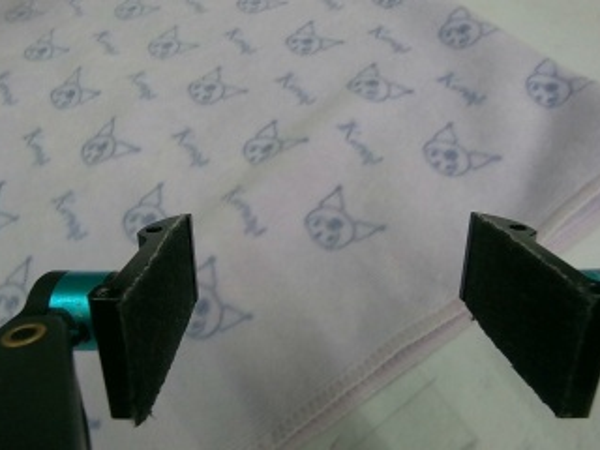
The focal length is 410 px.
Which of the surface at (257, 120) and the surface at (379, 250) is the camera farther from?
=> the surface at (257, 120)
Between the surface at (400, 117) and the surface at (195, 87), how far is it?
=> approximately 10.8 centimeters
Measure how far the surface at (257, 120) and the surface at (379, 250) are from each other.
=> approximately 9.0 centimeters
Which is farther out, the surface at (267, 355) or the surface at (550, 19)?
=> the surface at (550, 19)
